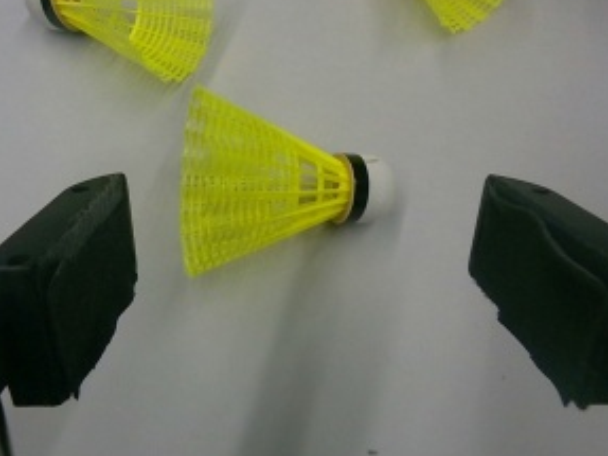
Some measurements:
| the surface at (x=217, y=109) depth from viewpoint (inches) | 5.9 |
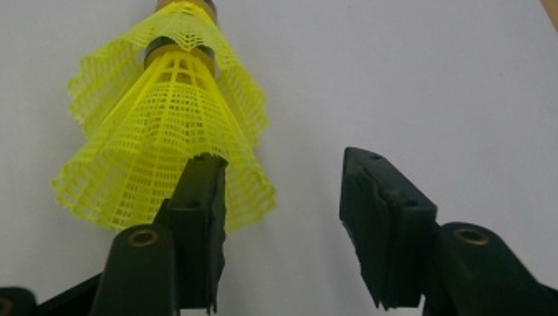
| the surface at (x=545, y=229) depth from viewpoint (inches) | 8.8 |
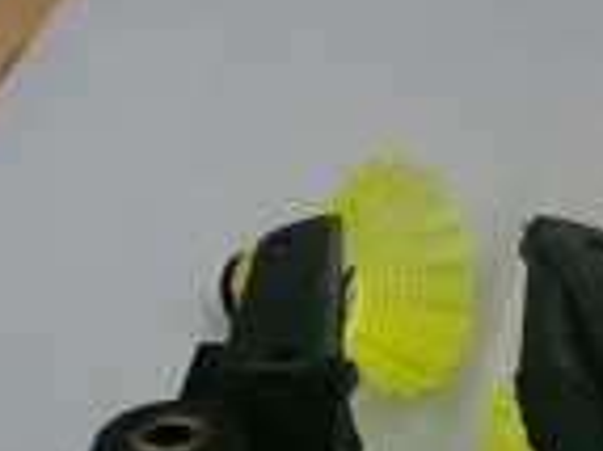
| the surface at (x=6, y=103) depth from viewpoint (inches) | 17.5 |
